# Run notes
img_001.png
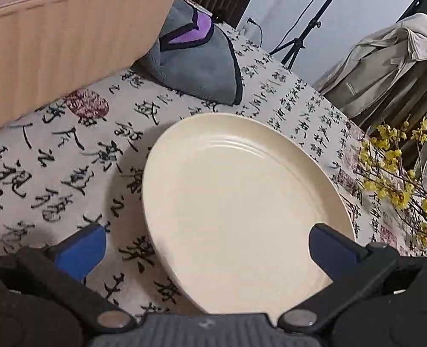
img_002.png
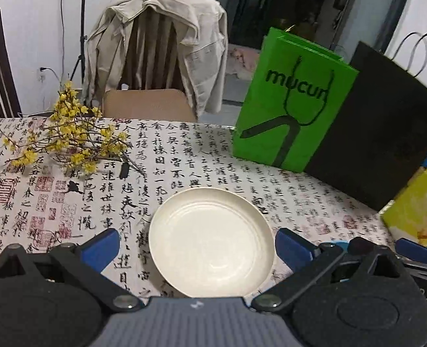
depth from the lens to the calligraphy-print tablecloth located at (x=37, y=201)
About 340 millimetres

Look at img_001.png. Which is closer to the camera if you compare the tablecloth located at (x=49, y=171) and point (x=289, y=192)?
The tablecloth located at (x=49, y=171)

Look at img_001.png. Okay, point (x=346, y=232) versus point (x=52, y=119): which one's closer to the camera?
Point (x=52, y=119)

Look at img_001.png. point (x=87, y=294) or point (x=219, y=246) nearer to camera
Point (x=87, y=294)

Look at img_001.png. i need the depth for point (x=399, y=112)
About 1006 millimetres

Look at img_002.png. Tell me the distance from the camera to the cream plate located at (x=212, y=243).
About 383 millimetres

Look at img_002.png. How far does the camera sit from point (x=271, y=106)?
About 445 millimetres

